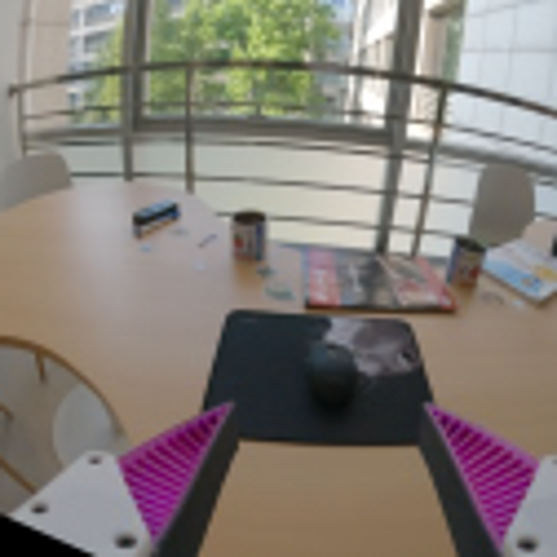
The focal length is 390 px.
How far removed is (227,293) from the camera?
0.682 meters

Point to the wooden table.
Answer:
(99, 285)

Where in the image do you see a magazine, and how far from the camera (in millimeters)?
[382, 280], 725 millimeters

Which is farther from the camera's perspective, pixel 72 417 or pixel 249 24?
pixel 249 24

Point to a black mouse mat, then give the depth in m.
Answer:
(311, 377), 0.474 m

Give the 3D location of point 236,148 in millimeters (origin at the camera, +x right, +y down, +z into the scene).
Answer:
(-241, -704, 2018)

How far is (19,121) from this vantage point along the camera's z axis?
6.488ft

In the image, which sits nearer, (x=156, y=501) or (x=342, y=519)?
(x=156, y=501)

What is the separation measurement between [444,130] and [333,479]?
1914 millimetres

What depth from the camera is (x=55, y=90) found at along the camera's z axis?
1967mm

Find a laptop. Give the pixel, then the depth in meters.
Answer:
[541, 263], 0.803 meters

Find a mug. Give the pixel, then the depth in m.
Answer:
[249, 236], 0.753 m

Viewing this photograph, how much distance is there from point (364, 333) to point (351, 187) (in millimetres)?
1559

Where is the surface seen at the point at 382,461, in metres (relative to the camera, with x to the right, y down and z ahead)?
(0.112, 0.210, 0.394)

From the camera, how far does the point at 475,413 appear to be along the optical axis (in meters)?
0.446

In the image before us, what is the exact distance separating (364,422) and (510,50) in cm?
423.0

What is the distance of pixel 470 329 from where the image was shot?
602 millimetres

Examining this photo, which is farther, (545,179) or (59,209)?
(545,179)

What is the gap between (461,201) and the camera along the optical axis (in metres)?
1.954

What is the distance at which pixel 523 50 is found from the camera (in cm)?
270.7

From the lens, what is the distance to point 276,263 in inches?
30.74

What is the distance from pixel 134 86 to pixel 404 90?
1506mm
